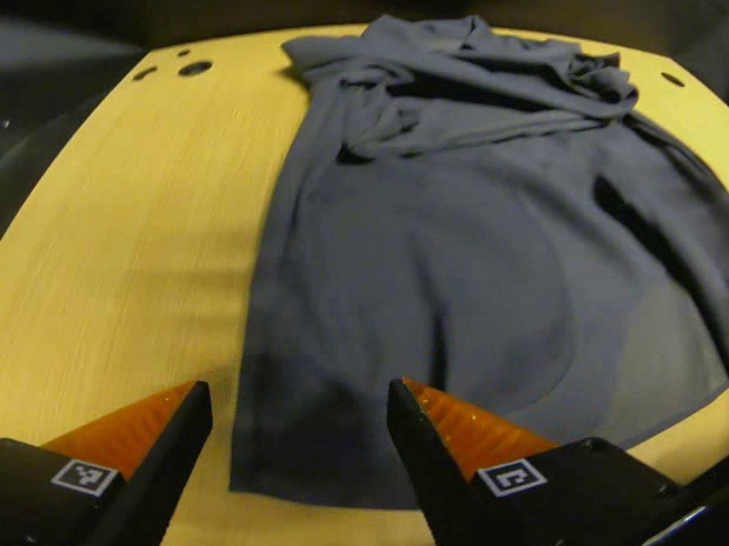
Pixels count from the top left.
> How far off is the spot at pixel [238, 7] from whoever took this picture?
Estimated at 424 millimetres.
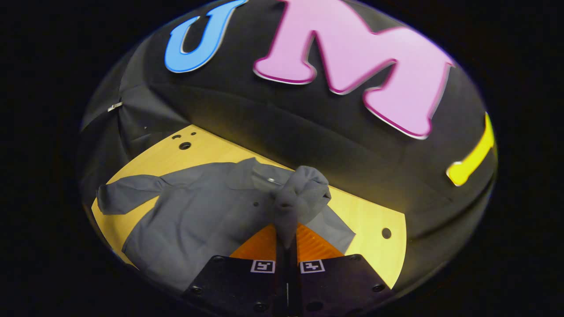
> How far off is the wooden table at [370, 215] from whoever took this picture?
Estimated at 355 millimetres.
